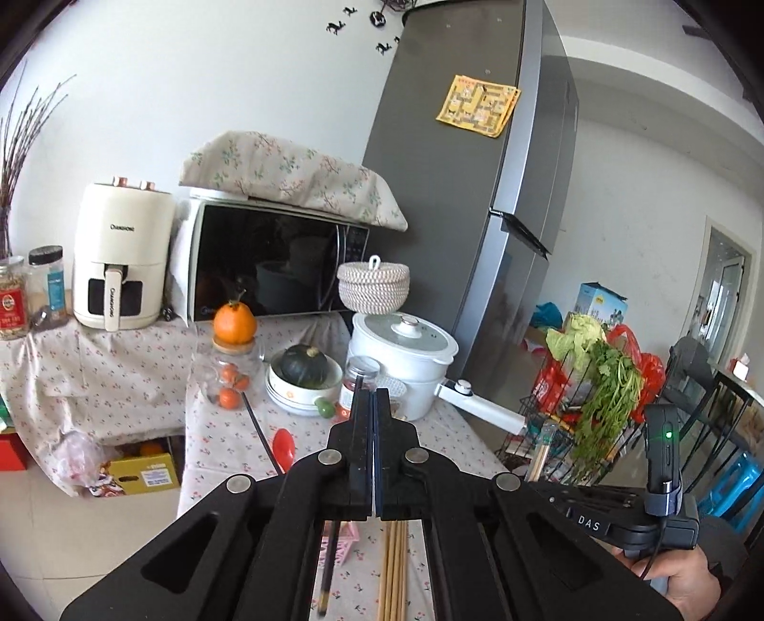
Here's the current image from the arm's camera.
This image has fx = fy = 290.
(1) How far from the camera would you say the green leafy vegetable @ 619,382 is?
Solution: About 37.0cm
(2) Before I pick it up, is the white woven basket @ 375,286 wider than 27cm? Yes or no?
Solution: No
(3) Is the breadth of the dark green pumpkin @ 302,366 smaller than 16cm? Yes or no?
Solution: Yes
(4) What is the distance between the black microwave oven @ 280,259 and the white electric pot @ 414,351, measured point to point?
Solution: About 35.9cm
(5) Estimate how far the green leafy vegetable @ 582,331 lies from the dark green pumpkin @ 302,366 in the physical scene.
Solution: About 57.3cm
